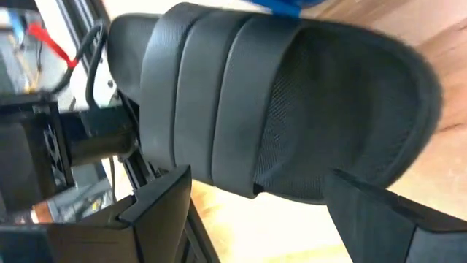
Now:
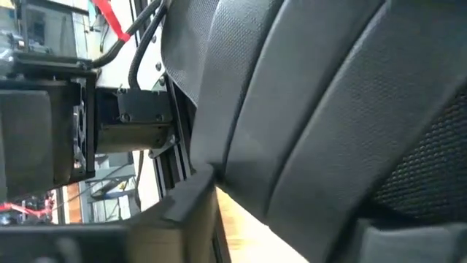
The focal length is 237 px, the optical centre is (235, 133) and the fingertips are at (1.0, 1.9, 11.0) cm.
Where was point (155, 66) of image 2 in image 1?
[107, 84]
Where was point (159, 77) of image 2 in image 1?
[113, 93]
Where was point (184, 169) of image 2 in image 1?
[153, 168]
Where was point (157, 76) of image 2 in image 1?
[111, 92]
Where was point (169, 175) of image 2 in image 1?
[141, 176]
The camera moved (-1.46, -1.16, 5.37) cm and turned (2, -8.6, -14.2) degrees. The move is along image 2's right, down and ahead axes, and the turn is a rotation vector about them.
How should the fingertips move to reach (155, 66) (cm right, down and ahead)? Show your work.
In image 1: (107, 84)
Lens distortion: small
Without the rotation = (107, 84) rotated by (-2, 8.6, 14.2) degrees = (164, 72)
Shift in x = 164 − 155 = 9 px, too small to triangulate
Depth ≈ 24.4 cm
Right of the camera = (x − centre x) × depth ÷ focal length = (155 − 235) × 24.4 ÷ 237 = -8.2 cm
Down from the camera = (y − centre y) × depth ÷ focal length = (66 − 133) × 24.4 ÷ 237 = -6.9 cm
From the fingertips = (right, down, depth) − fingertips = (-8.2, -6.9, 24.4) − (1.0, 1.9, 11.0) = (-9.2, -8.8, 13.4) cm
Is that point where the fingertips would close? no
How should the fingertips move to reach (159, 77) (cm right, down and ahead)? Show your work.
In image 1: (113, 93)
Lens distortion: small
Without the rotation = (113, 93) rotated by (-2, 8.6, 14.2) degrees = (167, 81)
Shift in x = 167 − 159 = 8 px, too small to triangulate
Depth ≈ 23.7 cm
Right of the camera = (x − centre x) × depth ÷ focal length = (159 − 235) × 23.7 ÷ 237 = -7.6 cm
Down from the camera = (y − centre y) × depth ÷ focal length = (77 − 133) × 23.7 ÷ 237 = -5.6 cm
From the fingertips = (right, down, depth) − fingertips = (-7.6, -5.6, 23.7) − (1.0, 1.9, 11.0) = (-8.6, -7.5, 12.7) cm
Is that point where the fingertips would close? no
